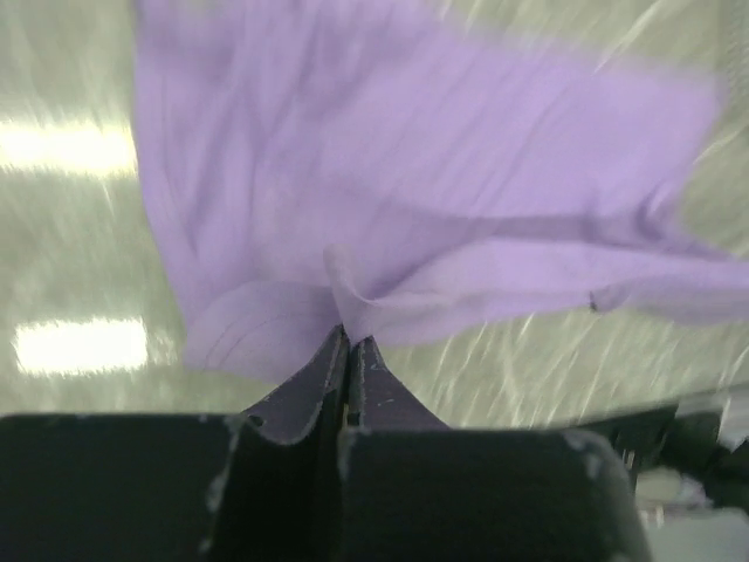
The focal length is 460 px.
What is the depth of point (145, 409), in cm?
34.0
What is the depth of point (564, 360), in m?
0.50
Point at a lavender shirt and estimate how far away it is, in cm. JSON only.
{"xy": [393, 176], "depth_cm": 38.6}
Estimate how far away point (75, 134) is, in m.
0.30
